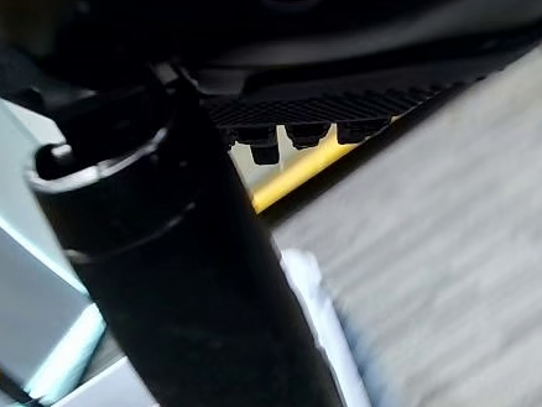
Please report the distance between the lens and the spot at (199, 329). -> about 63 millimeters
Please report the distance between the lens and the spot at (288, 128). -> about 92 millimeters
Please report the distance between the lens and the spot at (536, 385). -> about 616 millimeters
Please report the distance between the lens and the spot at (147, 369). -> about 66 millimeters
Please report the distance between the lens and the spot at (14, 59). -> about 53 millimeters
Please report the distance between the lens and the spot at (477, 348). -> about 726 millimeters
